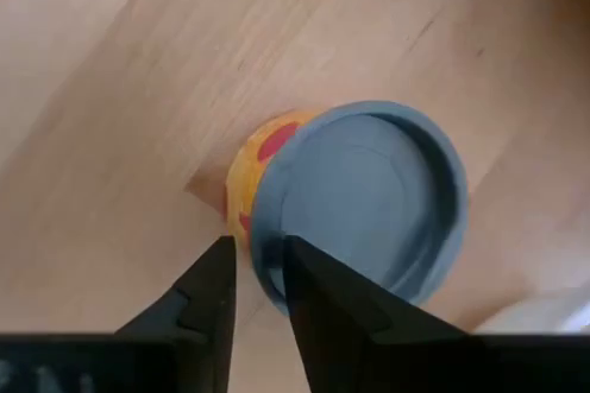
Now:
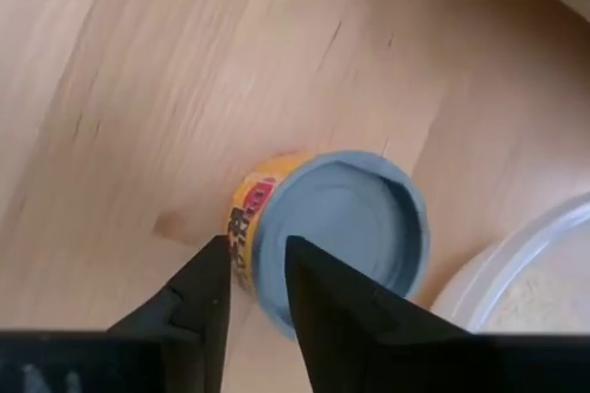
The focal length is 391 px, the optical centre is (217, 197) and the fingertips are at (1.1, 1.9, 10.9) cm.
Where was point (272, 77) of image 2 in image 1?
[351, 56]
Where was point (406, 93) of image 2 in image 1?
[484, 110]
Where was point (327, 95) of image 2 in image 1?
[403, 90]
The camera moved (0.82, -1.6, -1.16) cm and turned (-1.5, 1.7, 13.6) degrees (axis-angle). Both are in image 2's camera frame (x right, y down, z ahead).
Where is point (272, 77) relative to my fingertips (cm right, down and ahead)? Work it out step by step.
Match in image 1: (351, 56)
Lens distortion: small
Without the rotation = (351, 56) rotated by (1.5, -1.7, -13.6) degrees = (302, 19)
Disparity in y = 19 - 77 = -58 px
Pixels from centre = 19 - 197 = -178 px
Depth = (focal length × move down - pixels from centre × move ahead) / disparity = (391 × (-1.6) - (-178) × (-1.16)) / (-58) = (-625.6 - 206.48) / (-58) = -832.08 / (-58) = 14.3 cm
Right of the camera = (x - centre x) × depth / focal length = (272 - 217) × 14.3 / 391 = 2.0 cm
Down from the camera = (y - centre y) × depth / focal length = (77 - 197) × 14.3 / 391 = -4.4 cm
Offset = (right, down, depth) - fingertips = (2.0, -4.4, 14.3) - (1.1, 1.9, 10.9) = (0.9, -6.3, 3.4) cm
Would the fingertips close on that exact spot? no
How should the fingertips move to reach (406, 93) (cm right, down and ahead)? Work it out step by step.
Match in image 1: (484, 110)
Lens distortion: small
Without the rotation = (484, 110) rotated by (1.5, -1.7, -13.6) degrees = (441, 42)
Disparity in y = 42 - 93 = -51 px
Pixels from centre = 42 - 197 = -155 px
Depth = (focal length × move down - pixels from centre × move ahead) / disparity = (391 × (-1.6) - (-155) × (-1.16)) / (-51) = (-625.6 - 179.8) / (-51) = -805.4 / (-51) = 15.8 cm
Right of the camera = (x - centre x) × depth / focal length = (406 - 217) × 15.8 / 391 = 7.6 cm
Down from the camera = (y - centre y) × depth / focal length = (93 - 197) × 15.8 / 391 = -4.2 cm
Offset = (right, down, depth) - fingertips = (7.6, -4.2, 15.8) - (1.1, 1.9, 10.9) = (6.5, -6.1, 4.9) cm
Would the fingertips close on that exact spot? no
